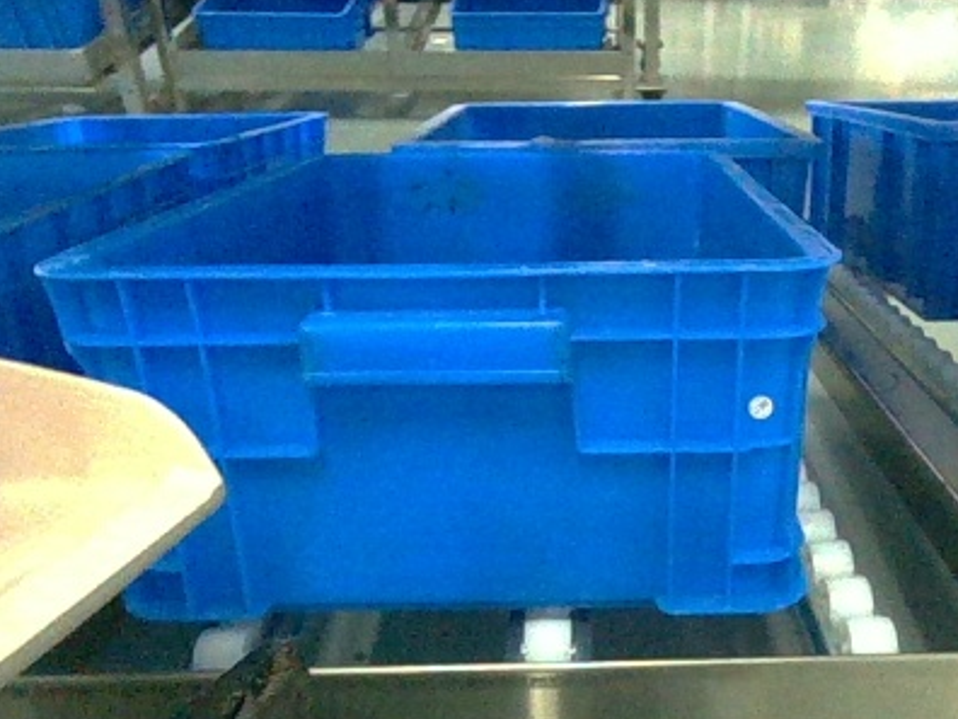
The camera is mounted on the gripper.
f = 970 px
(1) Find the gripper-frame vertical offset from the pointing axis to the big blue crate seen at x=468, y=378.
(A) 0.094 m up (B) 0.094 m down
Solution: (B) 0.094 m down
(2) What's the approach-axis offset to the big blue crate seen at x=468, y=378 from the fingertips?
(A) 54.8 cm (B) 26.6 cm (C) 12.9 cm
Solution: (B) 26.6 cm
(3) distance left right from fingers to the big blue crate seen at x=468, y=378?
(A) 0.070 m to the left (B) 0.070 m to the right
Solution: (A) 0.070 m to the left
